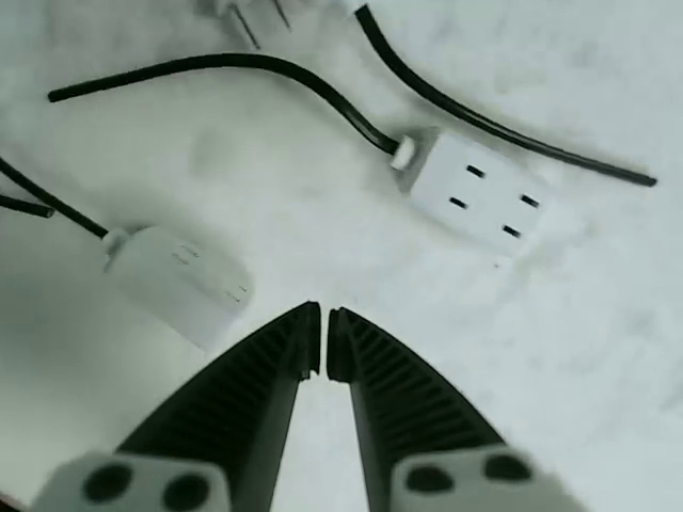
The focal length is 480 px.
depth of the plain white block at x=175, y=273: 169 millimetres.
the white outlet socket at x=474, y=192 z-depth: 169 millimetres.
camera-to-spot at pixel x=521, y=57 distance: 175 millimetres.
